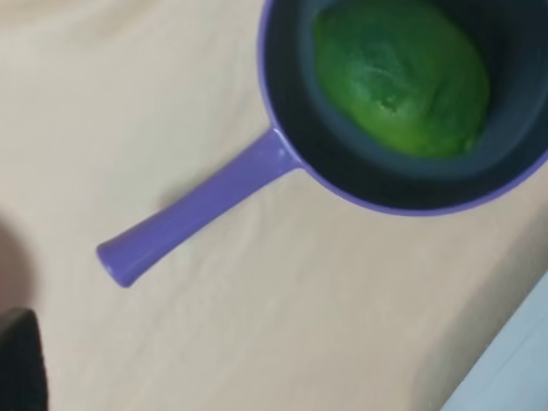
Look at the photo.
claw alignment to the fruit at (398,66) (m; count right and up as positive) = [+0.046, +0.009]
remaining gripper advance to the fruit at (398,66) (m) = 0.169
